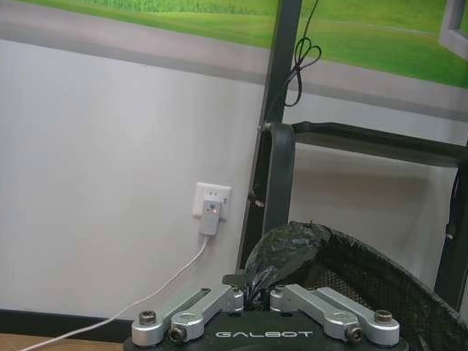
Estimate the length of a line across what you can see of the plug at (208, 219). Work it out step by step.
Actual size ≈ 8.3 cm
Edge pixels: (206, 234), (213, 201)
Size in pixels = √((213 − 206)² + (234 − 201)²) = 34 px
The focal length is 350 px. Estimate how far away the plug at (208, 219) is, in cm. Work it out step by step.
Distance = focal length × actual size ÷ size in pixels = 350 × 8.3 ÷ 34 = 85.4 cm
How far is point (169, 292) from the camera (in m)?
0.90
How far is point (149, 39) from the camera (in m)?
0.81
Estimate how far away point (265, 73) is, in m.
0.86
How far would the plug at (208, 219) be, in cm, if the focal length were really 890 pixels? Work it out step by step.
Distance = focal length × actual size ÷ size in pixels = 890 × 8.3 ÷ 34 = 217.3 cm
